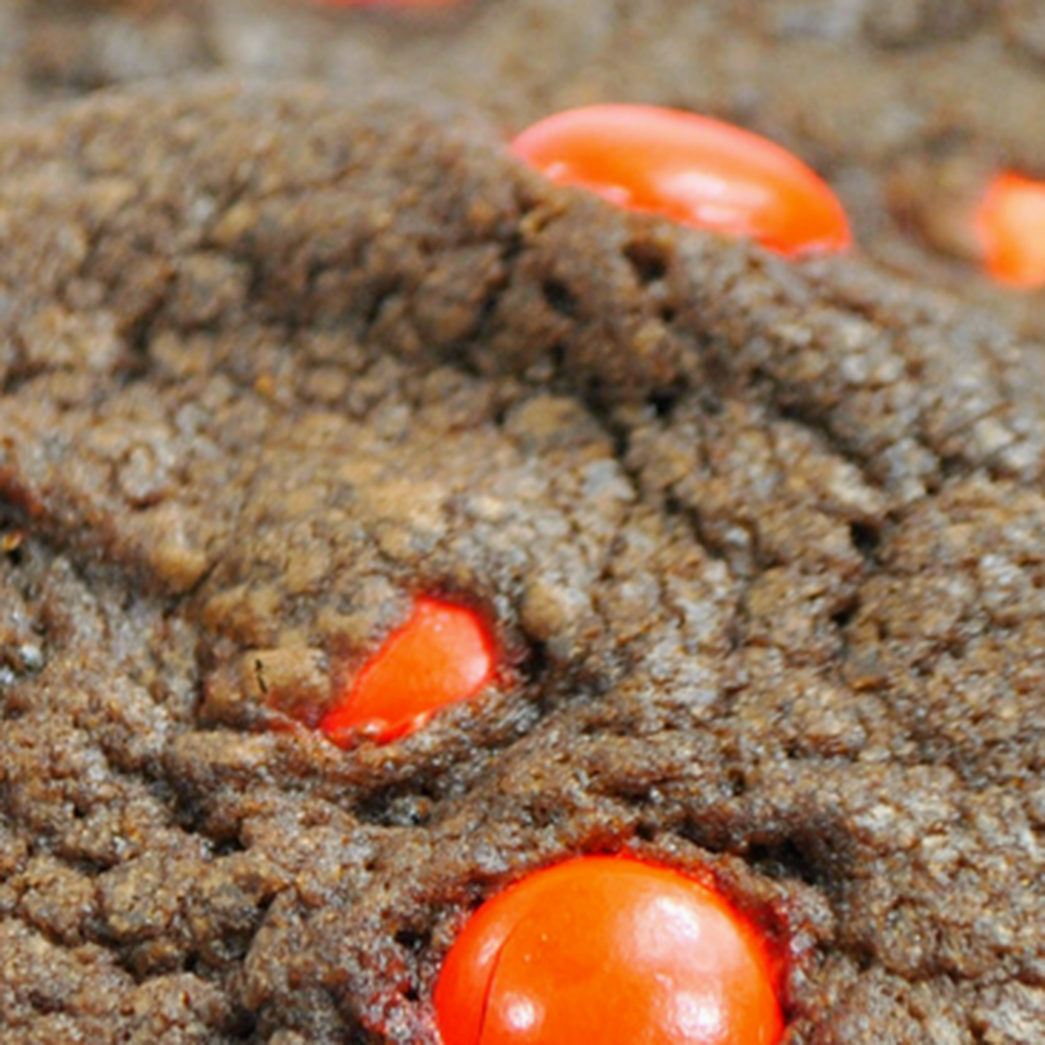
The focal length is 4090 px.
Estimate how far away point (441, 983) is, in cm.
15.4
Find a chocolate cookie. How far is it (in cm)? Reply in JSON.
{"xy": [278, 846], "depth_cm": 15.7}
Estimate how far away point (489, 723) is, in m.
0.16
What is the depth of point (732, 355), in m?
0.17
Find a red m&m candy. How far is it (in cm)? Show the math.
Location: (606, 997)
Edges: (435, 1015), (778, 980)
Size in the image = √((778 - 435)² + (1015 - 980)²) = 345 px
Actual size ≈ 1.3 cm
Depth = focal length × actual size / size in the image = 4090 × 1.3 / 345 = 15.4 cm
